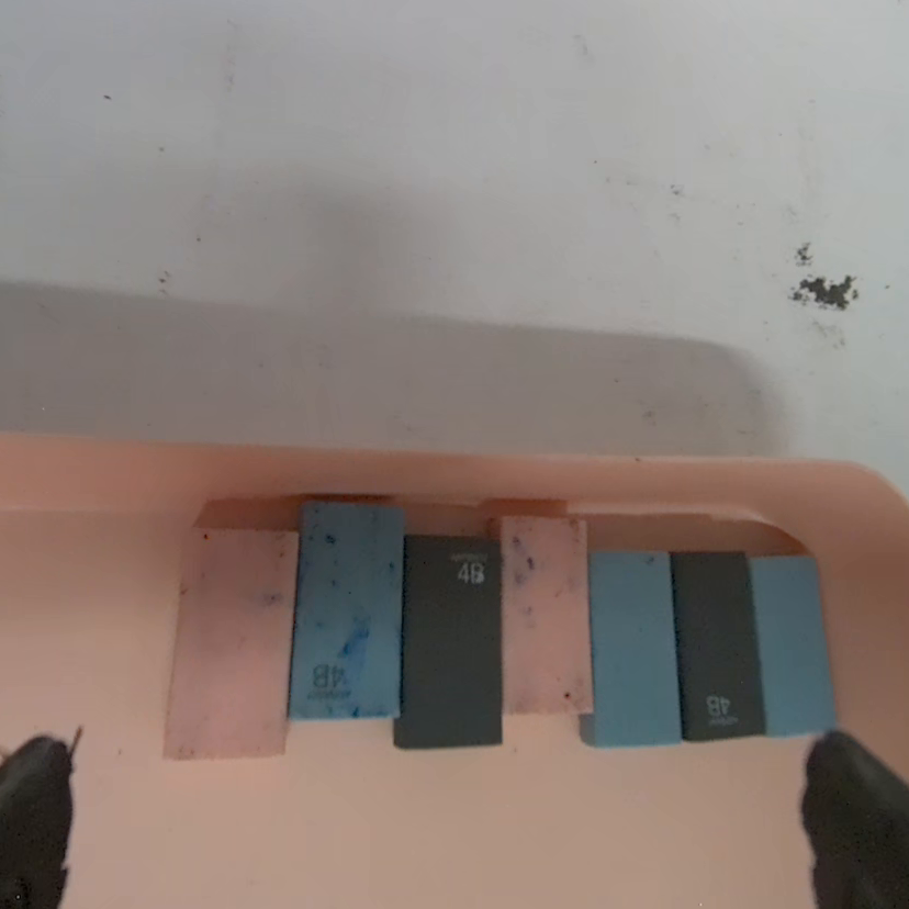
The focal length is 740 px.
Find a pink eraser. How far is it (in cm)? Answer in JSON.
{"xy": [223, 677], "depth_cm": 15.8}
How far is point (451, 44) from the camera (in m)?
0.23
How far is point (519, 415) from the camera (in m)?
0.21
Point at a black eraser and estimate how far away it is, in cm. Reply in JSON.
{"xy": [714, 586], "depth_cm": 20.1}
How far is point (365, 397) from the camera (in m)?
0.19
